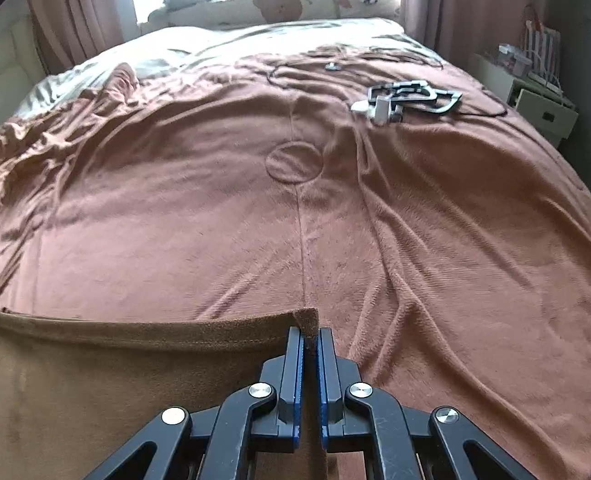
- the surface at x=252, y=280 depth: 0.182 m
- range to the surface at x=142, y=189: 0.253 m
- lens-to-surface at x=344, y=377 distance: 0.085 m
